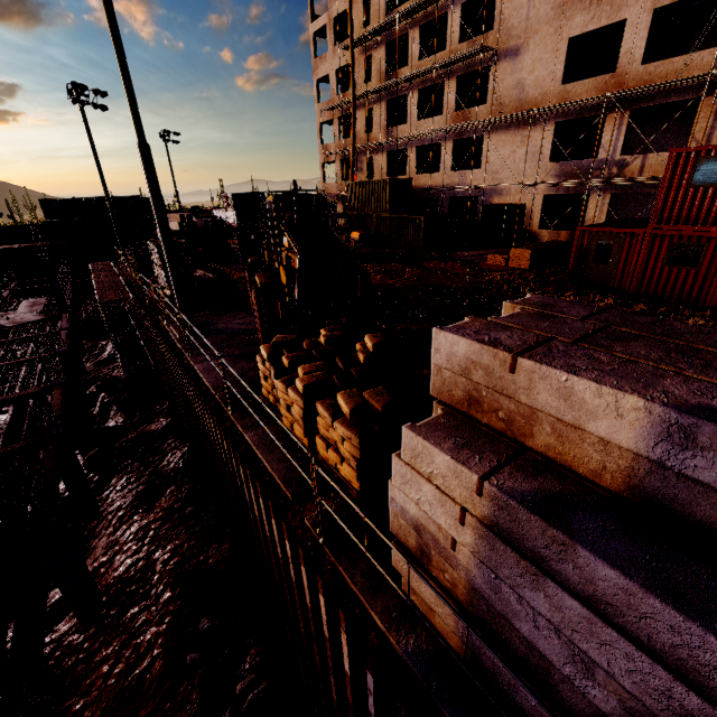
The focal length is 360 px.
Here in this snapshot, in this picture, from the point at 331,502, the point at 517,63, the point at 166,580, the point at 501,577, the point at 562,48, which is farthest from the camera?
the point at 517,63

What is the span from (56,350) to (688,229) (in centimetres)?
3003

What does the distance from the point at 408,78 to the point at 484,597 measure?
1390 inches

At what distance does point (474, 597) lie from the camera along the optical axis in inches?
123

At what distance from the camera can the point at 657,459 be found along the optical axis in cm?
221

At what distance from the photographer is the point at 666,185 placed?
12.7m

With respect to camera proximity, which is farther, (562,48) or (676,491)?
(562,48)

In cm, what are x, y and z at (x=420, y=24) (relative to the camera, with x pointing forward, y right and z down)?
(2736, 475, -2552)

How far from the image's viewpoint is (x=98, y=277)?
2362 centimetres

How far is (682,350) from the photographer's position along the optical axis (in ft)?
9.21

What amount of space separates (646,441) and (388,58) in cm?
3914

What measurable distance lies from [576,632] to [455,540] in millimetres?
977

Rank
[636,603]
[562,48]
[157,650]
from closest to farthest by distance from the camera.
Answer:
[636,603], [157,650], [562,48]

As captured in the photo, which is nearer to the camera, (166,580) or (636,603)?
(636,603)

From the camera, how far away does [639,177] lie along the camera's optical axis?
18.0 meters

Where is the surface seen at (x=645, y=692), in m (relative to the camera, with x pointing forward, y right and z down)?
(2.02, 1.62, 1.88)

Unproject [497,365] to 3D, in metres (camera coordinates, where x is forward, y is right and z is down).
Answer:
(2.98, 1.16, 0.06)

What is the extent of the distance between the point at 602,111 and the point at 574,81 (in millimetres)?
4318

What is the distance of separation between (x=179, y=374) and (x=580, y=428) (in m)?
11.4

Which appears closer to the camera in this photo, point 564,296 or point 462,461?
point 462,461

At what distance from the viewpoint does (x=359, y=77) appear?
34062 mm

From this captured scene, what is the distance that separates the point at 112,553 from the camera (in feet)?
41.6

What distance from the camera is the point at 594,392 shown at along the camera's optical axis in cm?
241
